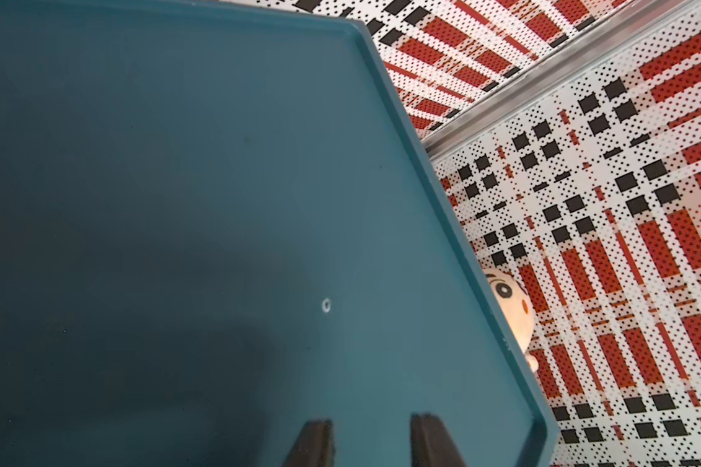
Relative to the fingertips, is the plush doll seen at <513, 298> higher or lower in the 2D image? The plush doll seen at <513, 298> is higher in the 2D image.
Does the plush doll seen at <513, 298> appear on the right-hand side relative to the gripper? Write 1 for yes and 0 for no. 1
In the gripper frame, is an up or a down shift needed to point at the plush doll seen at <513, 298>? It's down.
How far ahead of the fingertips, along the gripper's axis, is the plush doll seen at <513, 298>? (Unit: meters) About 0.323 meters along the axis.
